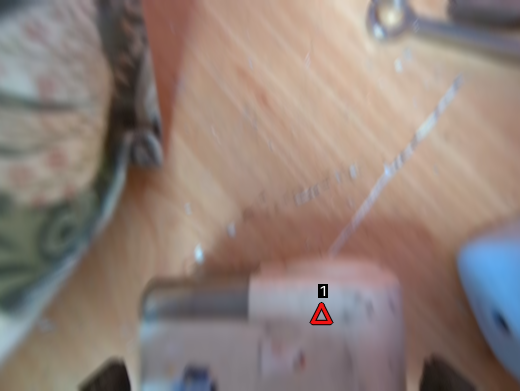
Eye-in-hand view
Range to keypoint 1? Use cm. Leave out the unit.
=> 9.0
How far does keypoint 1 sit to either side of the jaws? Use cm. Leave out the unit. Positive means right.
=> +1.3
